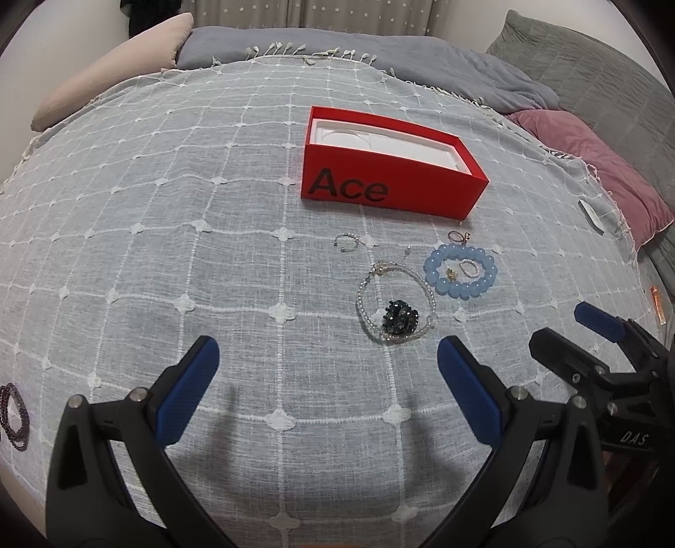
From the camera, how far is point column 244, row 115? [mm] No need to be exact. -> 334 mm
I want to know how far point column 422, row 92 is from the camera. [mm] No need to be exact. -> 505 mm
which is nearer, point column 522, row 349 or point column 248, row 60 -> point column 522, row 349
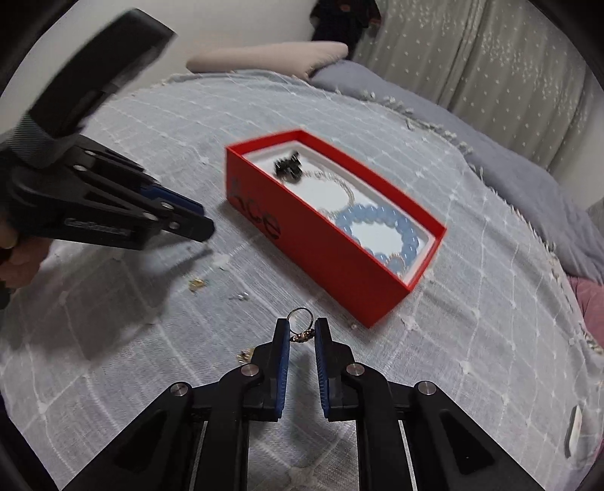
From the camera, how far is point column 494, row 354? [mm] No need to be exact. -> 165 mm
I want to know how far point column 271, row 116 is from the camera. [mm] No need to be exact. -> 375 mm
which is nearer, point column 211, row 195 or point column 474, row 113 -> point column 211, row 195
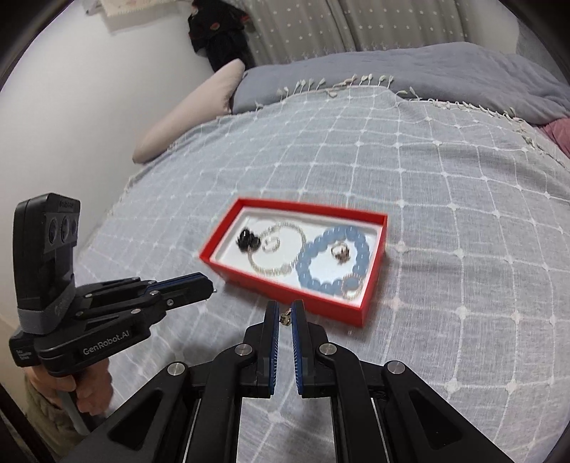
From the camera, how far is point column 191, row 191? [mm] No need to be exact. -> 456 mm
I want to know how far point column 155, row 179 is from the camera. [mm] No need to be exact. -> 631 mm
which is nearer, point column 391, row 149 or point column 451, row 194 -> point column 451, row 194
